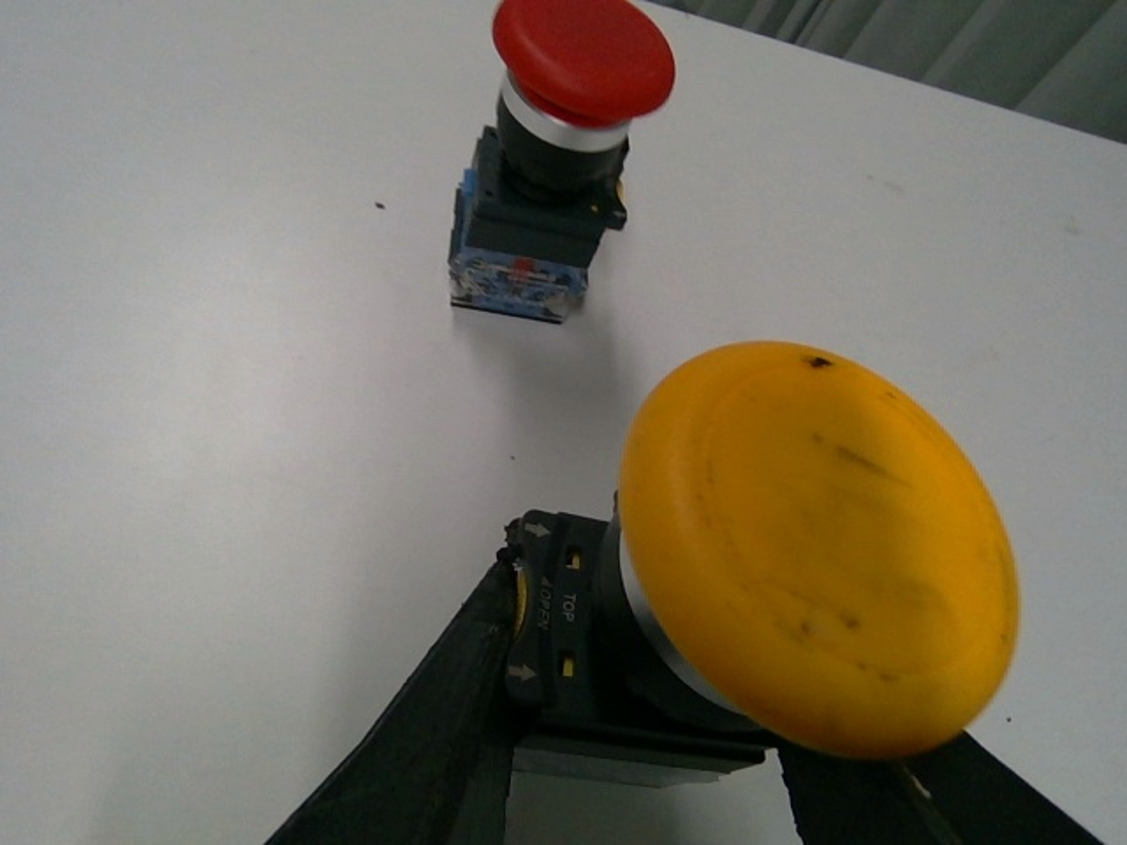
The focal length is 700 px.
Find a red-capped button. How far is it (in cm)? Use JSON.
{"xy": [589, 62], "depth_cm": 13.0}
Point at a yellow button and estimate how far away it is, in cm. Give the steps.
Pixel: (816, 536)
Edges: (659, 388), (979, 708)
Apparent size = √((979 - 659)² + (708 - 388)²) = 453 px
True size ≈ 3.8 cm
Depth = focal length · true size / apparent size = 700 · 3.8 / 453 = 5.9 cm
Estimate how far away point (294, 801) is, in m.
0.125
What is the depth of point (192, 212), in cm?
17.5
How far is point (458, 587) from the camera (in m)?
0.152
